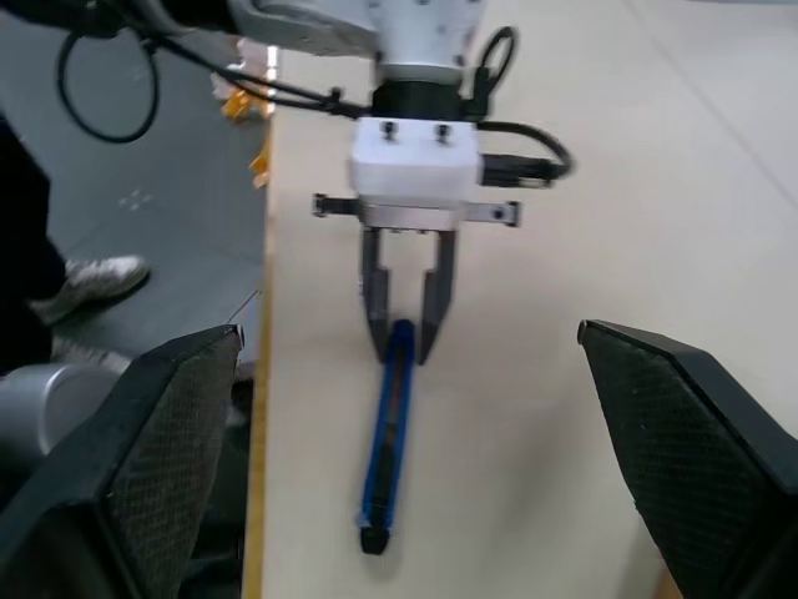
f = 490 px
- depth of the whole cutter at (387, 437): 0.234 metres.
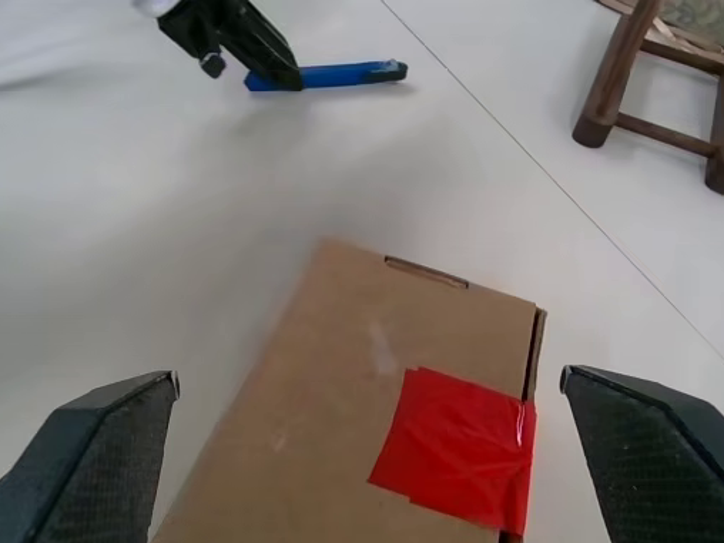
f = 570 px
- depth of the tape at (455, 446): 0.168 metres.
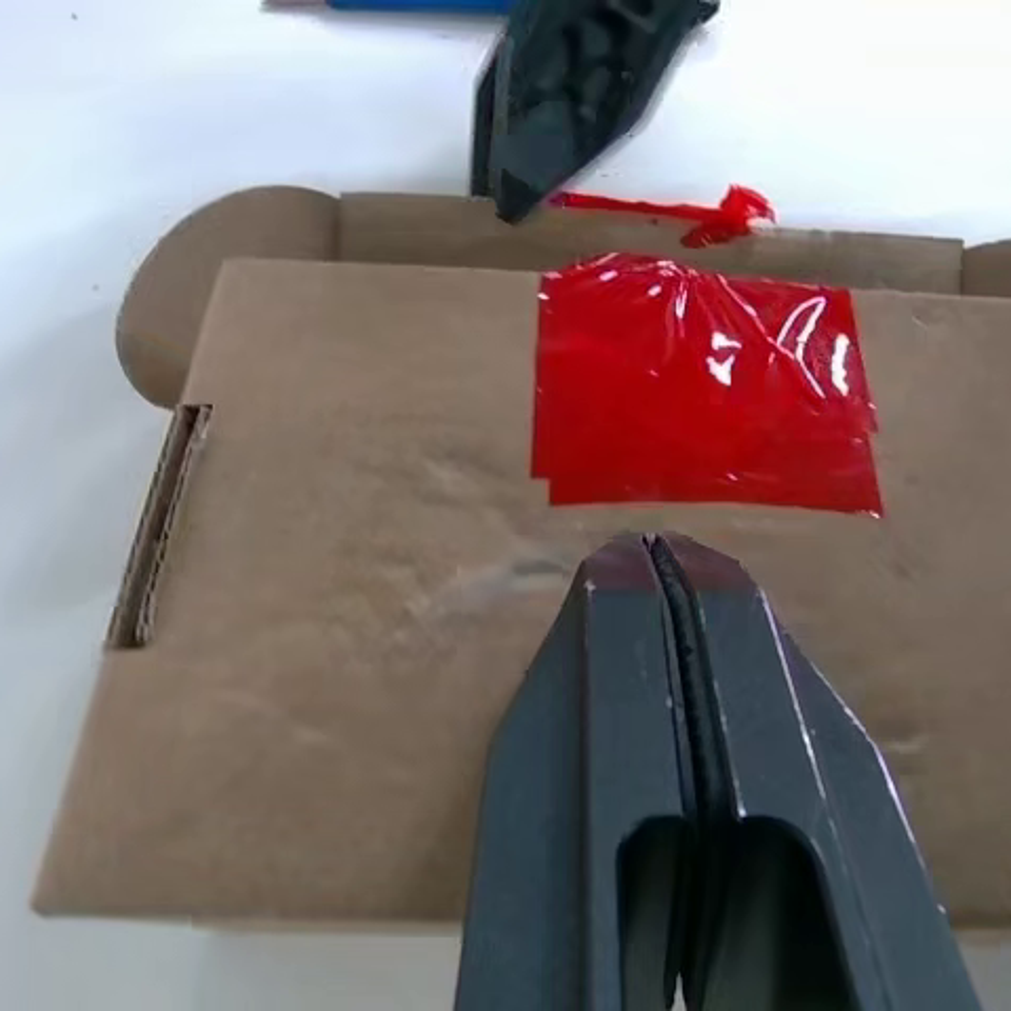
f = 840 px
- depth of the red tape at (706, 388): 0.119 metres.
